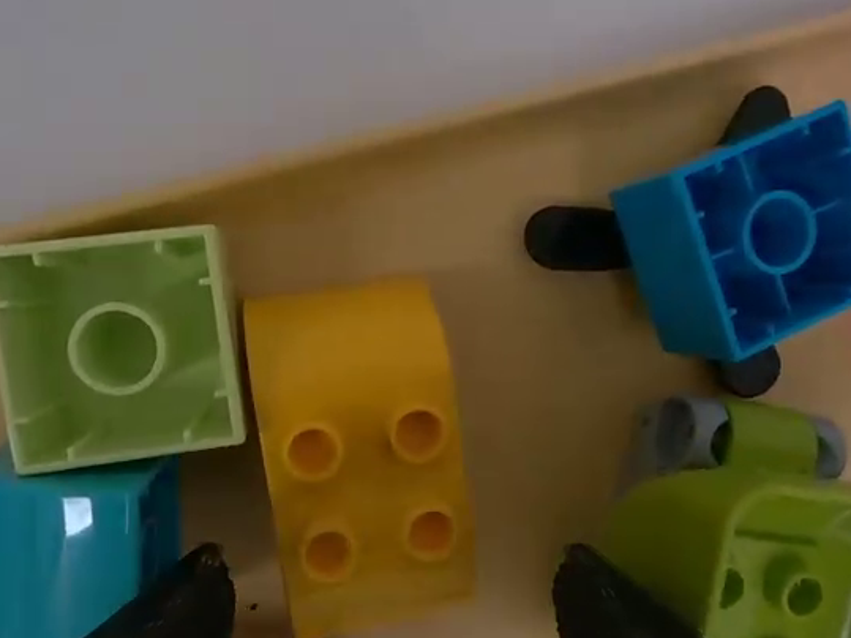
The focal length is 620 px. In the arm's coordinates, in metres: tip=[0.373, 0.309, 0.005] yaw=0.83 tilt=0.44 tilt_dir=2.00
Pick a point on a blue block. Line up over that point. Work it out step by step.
Blue block: at (777, 232)
Going straight down, the gripper lands at: (384, 567)
Offset right in the picture ≈ 0.068 m
Offset up in the picture ≈ 0.054 m
Picture right, in the arm's axes = (cos(yaw), sin(yaw)) = (cos(0.83), sin(0.83)) = (0.675, 0.738)
Picture up, in the arm's axes = (-sin(yaw), cos(yaw)) = (-0.738, 0.675)
Move = offset right × picture right + offset up × picture up = 0.068 × (0.675, 0.738) + 0.054 × (-0.738, 0.675) = (0.006, 0.087) m
Goal = tip + move = (0.373, 0.309) + (0.006, 0.087) = (0.379, 0.396) m
Length of the move = √(0.006² + 0.087²) = 0.087 m
Lined up already (within 0.02 m)? 0.087 ≥ 0.02, so no
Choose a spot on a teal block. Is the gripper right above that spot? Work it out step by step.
Teal block: at (67, 558)
Going straight down, the gripper lands at: (384, 567)
Offset right in the picture ≈ -0.046 m
Offset up in the picture ≈ 0.007 m
Picture right, in the arm's axes = (cos(yaw), sin(yaw)) = (cos(0.83), sin(0.83)) = (0.675, 0.738)
Picture up, in the arm's axes = (-sin(yaw), cos(yaw)) = (-0.738, 0.675)
Move = offset right × picture right + offset up × picture up = -0.046 × (0.675, 0.738) + 0.007 × (-0.738, 0.675) = (-0.036, -0.029) m
Goal = tip + move = (0.373, 0.309) + (-0.036, -0.029) = (0.337, 0.280) m
Length of the move = √((-0.036)² + (-0.029)²) = 0.046 m
Lined up (within 0.02 m)? 0.046 ≥ 0.02, so no
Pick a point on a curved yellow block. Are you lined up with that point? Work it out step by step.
Curved yellow block: at (371, 480)
Going straight down, the gripper lands at: (384, 567)
Offset right in the picture ≈ -0.002 m
Offset up in the picture ≈ 0.014 m
Picture right, in the arm's axes = (cos(yaw), sin(yaw)) = (cos(0.83), sin(0.83)) = (0.675, 0.738)
Picture up, in the arm's axes = (-sin(yaw), cos(yaw)) = (-0.738, 0.675)
Move = offset right × picture right + offset up × picture up = -0.002 × (0.675, 0.738) + 0.014 × (-0.738, 0.675) = (-0.012, 0.008) m
Goal = tip + move = (0.373, 0.309) + (-0.012, 0.008) = (0.361, 0.317) m
Length of the move = √((-0.012)² + 0.008²) = 0.014 m
Lined up (within 0.02 m)? 0.014 < 0.02, so yes
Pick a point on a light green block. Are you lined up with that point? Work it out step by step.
Light green block: at (114, 352)
Going straight down, the gripper lands at: (384, 567)
Offset right in the picture ≈ -0.041 m
Offset up in the picture ≈ 0.034 m
Picture right, in the arm's axes = (cos(yaw), sin(yaw)) = (cos(0.83), sin(0.83)) = (0.675, 0.738)
Picture up, in the arm's axes = (-sin(yaw), cos(yaw)) = (-0.738, 0.675)
Move = offset right × picture right + offset up × picture up = -0.041 × (0.675, 0.738) + 0.034 × (-0.738, 0.675) = (-0.053, -0.007) m
Goal = tip + move = (0.373, 0.309) + (-0.053, -0.007) = (0.320, 0.302) m
Length of the move = √((-0.053)² + (-0.007)²) = 0.053 m
Lined up (within 0.02 m)? 0.053 ≥ 0.02, so no
